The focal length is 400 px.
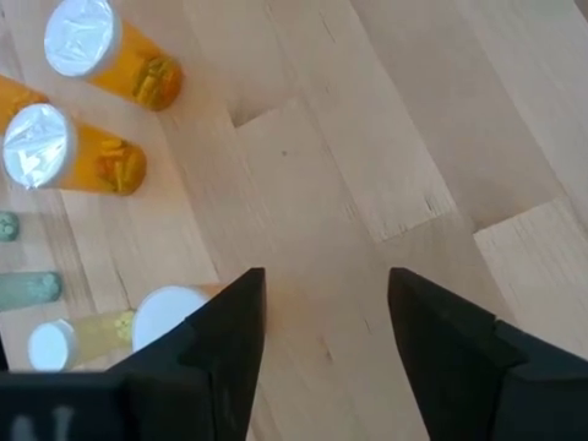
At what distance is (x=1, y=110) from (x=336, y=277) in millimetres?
241

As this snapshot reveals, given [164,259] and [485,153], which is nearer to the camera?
[485,153]

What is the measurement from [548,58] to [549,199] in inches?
2.78

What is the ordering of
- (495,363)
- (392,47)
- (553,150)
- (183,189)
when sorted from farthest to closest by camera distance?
1. (183,189)
2. (392,47)
3. (553,150)
4. (495,363)

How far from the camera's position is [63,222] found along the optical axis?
283mm

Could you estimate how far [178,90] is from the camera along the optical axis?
0.26 m

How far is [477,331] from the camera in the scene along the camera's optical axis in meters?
0.07

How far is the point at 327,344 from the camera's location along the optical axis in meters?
0.22

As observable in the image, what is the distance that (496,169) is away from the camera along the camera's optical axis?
199mm

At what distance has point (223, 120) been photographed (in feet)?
0.81

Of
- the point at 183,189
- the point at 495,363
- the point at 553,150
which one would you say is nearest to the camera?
the point at 495,363

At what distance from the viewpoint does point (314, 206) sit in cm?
22.7

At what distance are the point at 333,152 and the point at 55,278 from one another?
8.35 inches

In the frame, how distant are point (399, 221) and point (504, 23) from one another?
0.12 m

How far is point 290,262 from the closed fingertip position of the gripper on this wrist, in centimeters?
12.1

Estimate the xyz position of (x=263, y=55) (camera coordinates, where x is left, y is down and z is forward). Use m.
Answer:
(0.018, -0.101, 0.243)

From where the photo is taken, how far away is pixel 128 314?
0.830ft

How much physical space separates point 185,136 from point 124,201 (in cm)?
6.2

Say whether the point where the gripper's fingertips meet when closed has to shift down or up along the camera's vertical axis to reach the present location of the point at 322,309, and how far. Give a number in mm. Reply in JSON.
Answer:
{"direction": "down", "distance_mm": 31}

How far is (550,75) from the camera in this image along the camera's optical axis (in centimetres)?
19.4

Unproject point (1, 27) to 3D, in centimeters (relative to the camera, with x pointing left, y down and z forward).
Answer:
(23.2, -15.3, 31.5)

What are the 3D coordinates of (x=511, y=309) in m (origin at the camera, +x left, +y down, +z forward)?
(-0.107, 0.044, 0.193)

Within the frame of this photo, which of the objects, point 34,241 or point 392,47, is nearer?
point 392,47

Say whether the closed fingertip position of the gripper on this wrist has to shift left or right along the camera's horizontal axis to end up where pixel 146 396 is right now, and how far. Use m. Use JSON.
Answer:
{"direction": "left", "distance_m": 0.026}

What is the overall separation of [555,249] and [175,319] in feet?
0.59

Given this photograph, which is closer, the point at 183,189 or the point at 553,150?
the point at 553,150

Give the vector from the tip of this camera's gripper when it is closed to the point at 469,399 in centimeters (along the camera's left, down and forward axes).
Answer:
(-1.9, 1.3, -4.0)
